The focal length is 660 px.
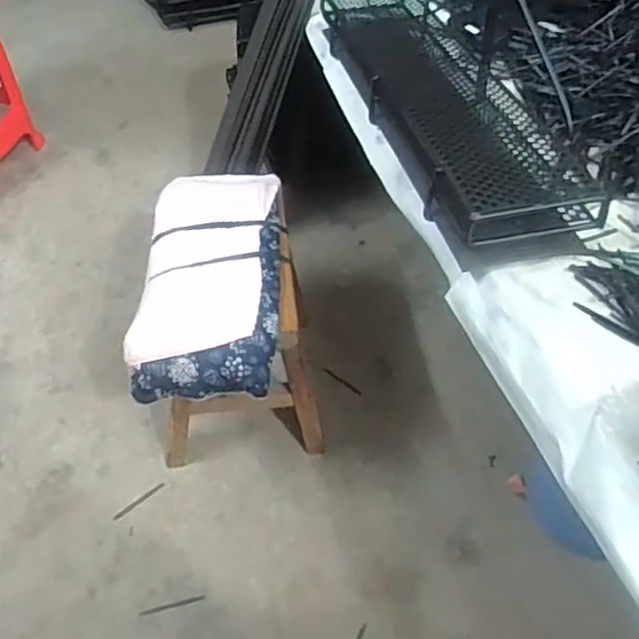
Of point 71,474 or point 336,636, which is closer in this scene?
point 336,636

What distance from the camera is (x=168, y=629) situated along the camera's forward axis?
0.973 m

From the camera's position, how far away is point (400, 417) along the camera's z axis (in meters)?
1.193

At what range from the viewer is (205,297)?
3.024 ft

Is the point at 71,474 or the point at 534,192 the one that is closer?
the point at 534,192

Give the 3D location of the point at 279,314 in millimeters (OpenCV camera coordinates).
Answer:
(-56, -14, 905)

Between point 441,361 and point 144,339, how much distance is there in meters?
0.594

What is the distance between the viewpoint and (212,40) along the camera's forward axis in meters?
1.988

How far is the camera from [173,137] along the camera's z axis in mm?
1661

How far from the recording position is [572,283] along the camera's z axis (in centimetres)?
69.5

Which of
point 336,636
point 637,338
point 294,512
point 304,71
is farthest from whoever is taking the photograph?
point 304,71

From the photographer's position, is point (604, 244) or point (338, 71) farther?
point (338, 71)

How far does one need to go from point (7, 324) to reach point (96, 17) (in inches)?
55.30

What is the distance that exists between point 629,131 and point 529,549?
0.614 meters

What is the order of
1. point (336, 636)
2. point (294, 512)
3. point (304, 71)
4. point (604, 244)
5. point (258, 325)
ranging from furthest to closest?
point (304, 71)
point (294, 512)
point (336, 636)
point (258, 325)
point (604, 244)

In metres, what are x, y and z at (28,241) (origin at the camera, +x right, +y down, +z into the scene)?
(-0.663, -0.181, 1.436)

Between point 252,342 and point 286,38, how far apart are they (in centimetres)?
60.6

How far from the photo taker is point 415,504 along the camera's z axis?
1.108m

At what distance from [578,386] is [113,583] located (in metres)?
0.717

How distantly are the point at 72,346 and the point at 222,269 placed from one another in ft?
1.550

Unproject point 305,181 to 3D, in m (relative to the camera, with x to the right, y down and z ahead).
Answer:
(-0.037, -0.341, 1.563)

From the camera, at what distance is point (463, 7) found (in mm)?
1054

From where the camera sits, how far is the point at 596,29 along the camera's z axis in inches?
40.14
